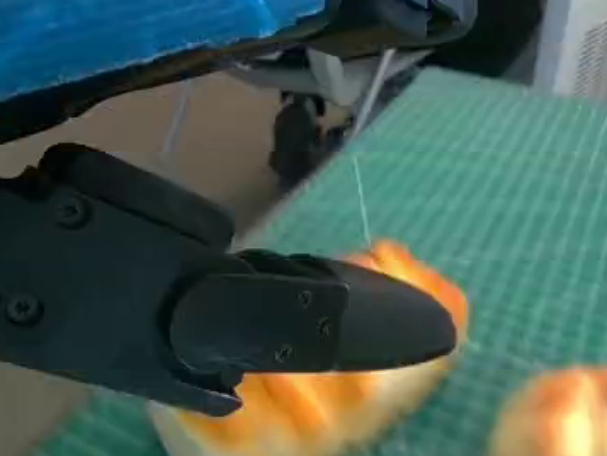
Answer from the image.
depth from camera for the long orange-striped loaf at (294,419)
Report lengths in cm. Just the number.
19.4
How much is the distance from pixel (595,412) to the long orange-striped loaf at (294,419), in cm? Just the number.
8.3
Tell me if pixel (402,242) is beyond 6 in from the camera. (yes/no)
Yes.
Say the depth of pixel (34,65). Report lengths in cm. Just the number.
5.7
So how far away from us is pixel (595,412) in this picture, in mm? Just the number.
173
